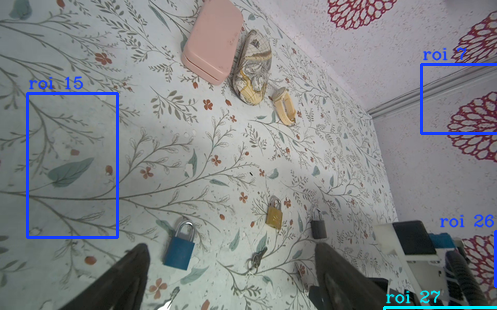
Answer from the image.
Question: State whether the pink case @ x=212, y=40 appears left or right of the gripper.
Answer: From what I can see, left.

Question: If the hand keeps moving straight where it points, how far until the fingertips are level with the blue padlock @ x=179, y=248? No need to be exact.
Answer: The blue padlock @ x=179, y=248: 5 centimeters.

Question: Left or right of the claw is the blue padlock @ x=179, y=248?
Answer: Left, as far as I can tell.

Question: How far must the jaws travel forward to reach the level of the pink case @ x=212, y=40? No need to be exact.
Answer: 24 centimeters along the approach axis.

